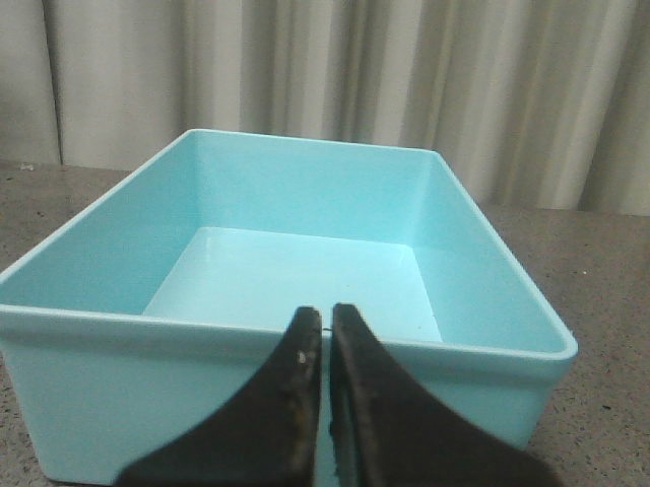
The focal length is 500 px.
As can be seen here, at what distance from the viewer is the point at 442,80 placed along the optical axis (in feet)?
2.108

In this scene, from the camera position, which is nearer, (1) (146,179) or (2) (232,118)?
(1) (146,179)

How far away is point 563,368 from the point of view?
199 millimetres

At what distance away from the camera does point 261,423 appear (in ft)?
0.211

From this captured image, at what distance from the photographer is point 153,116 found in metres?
0.625

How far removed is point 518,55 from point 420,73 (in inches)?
4.58

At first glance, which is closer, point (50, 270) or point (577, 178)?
point (50, 270)

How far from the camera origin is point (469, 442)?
0.059 m

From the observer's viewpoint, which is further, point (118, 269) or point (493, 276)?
point (118, 269)

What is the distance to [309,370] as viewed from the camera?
0.081m

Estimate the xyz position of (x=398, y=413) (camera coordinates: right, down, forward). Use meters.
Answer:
(0.010, 0.025, 0.067)

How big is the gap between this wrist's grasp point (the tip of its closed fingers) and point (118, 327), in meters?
0.112

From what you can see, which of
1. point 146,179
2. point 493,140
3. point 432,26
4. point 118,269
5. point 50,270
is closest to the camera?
point 50,270

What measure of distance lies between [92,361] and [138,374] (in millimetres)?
19

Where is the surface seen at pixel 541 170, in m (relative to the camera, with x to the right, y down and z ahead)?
(0.295, -0.072, 0.689)

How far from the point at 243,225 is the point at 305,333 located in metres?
0.421

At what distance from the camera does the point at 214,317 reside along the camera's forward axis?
36.8 cm

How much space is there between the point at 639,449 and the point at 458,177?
1.415 feet

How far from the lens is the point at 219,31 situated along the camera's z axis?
0.596 meters

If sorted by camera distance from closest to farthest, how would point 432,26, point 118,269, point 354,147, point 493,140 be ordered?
point 118,269 < point 354,147 < point 432,26 < point 493,140

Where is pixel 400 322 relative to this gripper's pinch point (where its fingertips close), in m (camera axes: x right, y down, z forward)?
(0.058, 0.043, 0.269)

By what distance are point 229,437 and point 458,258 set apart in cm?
31.5

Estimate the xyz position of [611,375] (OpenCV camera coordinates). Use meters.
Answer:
(0.203, 0.108, 0.358)

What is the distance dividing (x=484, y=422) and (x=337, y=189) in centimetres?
30.9

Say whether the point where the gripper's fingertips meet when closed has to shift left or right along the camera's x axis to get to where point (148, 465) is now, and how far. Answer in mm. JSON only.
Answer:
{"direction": "left", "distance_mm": 18}

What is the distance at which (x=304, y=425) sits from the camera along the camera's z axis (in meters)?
0.064

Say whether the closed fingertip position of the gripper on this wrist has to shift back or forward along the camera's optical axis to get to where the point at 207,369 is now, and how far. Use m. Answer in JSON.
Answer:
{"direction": "forward", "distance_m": 0.087}
